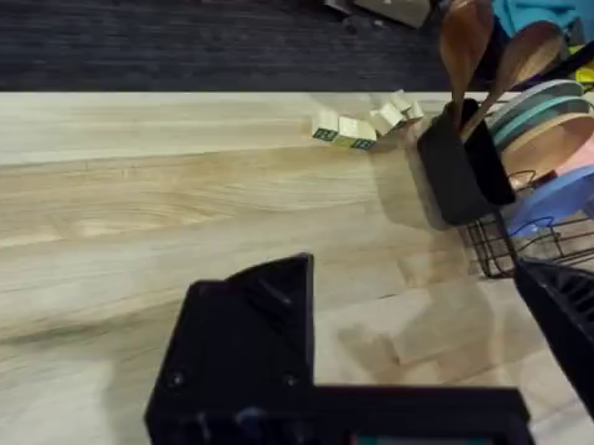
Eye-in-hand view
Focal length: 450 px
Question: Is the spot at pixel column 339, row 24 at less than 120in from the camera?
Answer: Yes

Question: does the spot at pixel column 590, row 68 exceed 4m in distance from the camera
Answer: No

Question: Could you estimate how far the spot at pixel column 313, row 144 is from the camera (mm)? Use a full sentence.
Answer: Along the camera's viewing axis, the spot at pixel column 313, row 144 is 648mm out.

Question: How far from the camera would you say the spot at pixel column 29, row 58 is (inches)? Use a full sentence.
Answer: Measured from the camera, the spot at pixel column 29, row 58 is 56.1in away.

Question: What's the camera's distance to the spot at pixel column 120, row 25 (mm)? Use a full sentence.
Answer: The z-distance from the camera to the spot at pixel column 120, row 25 is 1575mm.

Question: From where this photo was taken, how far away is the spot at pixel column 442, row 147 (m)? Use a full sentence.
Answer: In camera coordinates, the spot at pixel column 442, row 147 has a depth of 0.612m.

